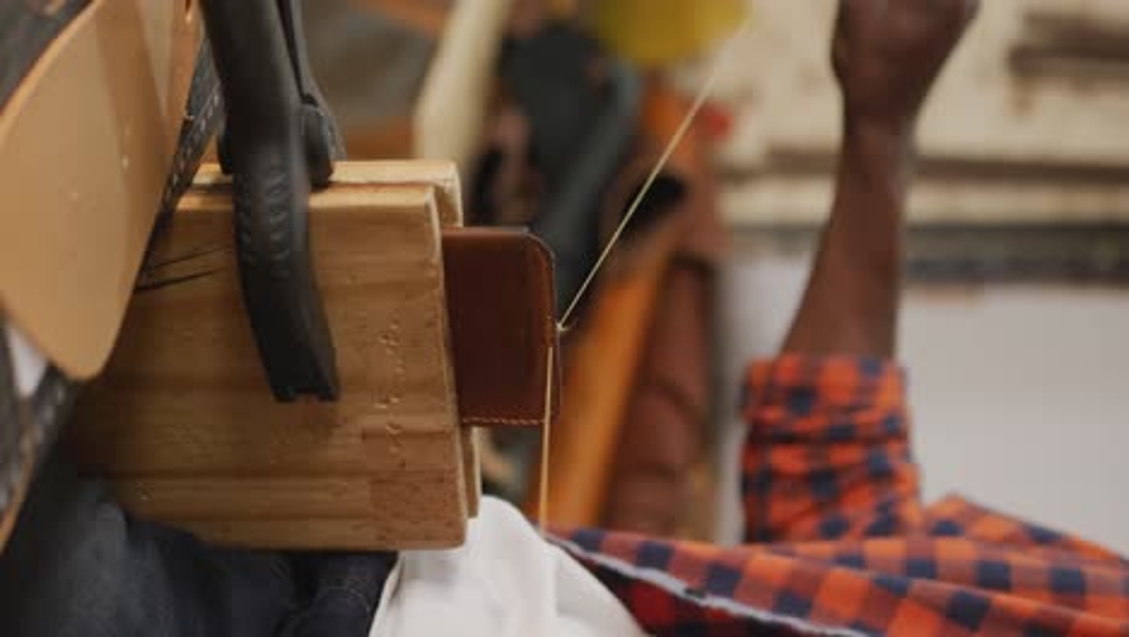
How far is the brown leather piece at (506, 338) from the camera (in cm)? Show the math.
Edge pixels: (496, 227), (508, 425)
Physical size: about 8.9 cm
Size in the image = sqrt((508 - 496)^2 + (425 - 227)^2) = 198 px
Focal length: about 2160 px
Distance = focal length * physical size / size in the image = 2160 * 8.9 / 198 = 97.1 cm
